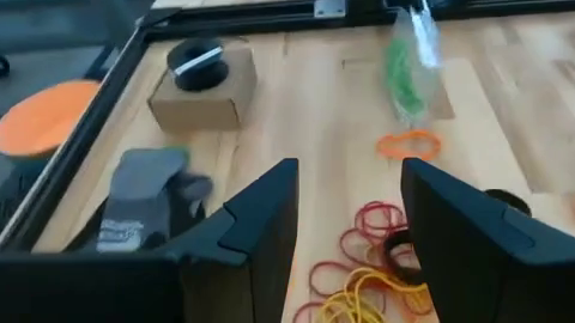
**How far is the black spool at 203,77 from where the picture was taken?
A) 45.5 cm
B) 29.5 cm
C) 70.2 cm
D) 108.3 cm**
A) 45.5 cm

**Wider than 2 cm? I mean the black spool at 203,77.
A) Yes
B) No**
A) Yes

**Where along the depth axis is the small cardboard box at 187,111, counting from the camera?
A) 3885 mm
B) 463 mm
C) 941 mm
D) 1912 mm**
B) 463 mm

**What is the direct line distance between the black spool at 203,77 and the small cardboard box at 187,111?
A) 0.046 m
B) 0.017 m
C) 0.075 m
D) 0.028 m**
A) 0.046 m

